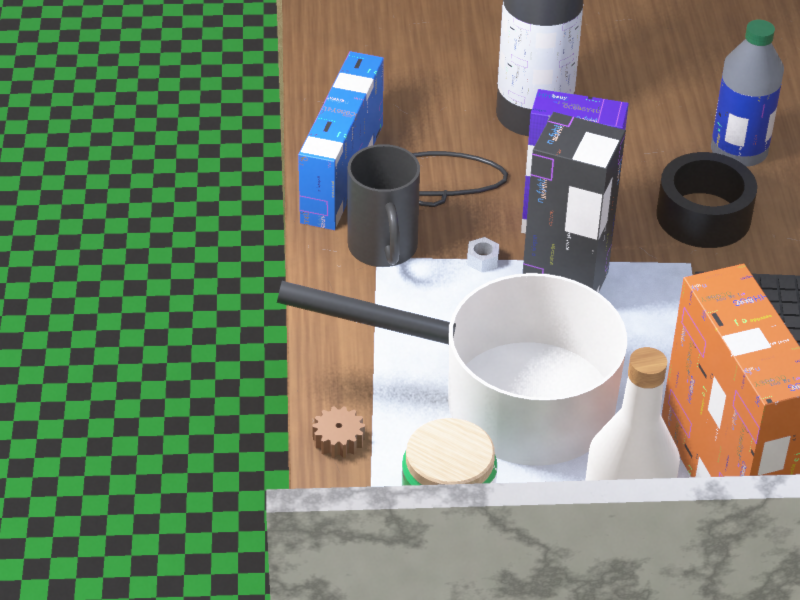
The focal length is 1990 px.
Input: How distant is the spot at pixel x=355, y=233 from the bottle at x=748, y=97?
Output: 46 cm
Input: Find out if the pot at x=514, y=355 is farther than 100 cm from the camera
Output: yes
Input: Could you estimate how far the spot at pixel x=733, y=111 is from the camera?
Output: 218 cm
